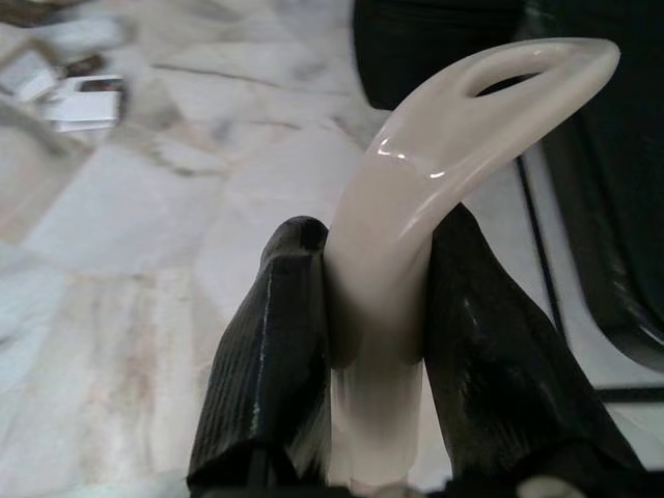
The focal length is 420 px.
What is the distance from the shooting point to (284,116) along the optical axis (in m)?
0.883

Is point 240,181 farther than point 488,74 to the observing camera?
Yes

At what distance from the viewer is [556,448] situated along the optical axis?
0.079 meters

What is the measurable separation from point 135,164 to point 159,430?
0.518 metres

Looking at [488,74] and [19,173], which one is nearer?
[488,74]

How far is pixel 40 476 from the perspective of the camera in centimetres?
64.6

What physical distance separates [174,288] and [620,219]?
68.6cm

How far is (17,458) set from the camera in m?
0.656

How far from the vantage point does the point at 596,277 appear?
0.360 meters

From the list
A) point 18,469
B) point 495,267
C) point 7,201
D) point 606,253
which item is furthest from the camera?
point 7,201

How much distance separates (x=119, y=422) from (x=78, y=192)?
462 mm

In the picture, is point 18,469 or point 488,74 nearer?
point 488,74

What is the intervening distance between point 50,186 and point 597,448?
39.53 inches

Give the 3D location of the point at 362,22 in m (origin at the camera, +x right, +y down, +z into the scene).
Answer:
(0.058, -0.407, 0.763)

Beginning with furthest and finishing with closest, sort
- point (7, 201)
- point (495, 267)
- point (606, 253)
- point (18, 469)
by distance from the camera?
point (7, 201), point (18, 469), point (606, 253), point (495, 267)

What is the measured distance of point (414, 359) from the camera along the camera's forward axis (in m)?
0.080

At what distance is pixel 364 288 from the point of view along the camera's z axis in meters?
0.069

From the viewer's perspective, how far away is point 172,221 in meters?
0.819

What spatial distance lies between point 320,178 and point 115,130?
454 millimetres

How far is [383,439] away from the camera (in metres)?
0.095

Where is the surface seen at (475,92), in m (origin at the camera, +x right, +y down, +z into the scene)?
(0.023, -0.024, 0.066)

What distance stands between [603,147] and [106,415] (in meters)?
0.771

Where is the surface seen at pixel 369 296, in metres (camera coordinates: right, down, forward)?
(0.006, 0.009, 0.069)
